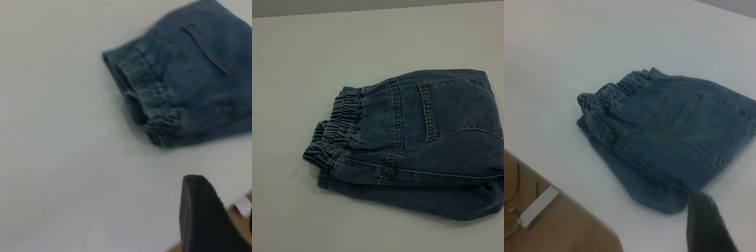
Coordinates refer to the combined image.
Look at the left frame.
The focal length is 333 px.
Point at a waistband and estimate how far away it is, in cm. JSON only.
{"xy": [146, 93], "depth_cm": 48.7}
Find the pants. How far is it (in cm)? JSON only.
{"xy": [201, 77], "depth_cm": 51.0}
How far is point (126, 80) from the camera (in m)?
0.520
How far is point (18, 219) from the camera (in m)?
0.432
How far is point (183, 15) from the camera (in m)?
0.570
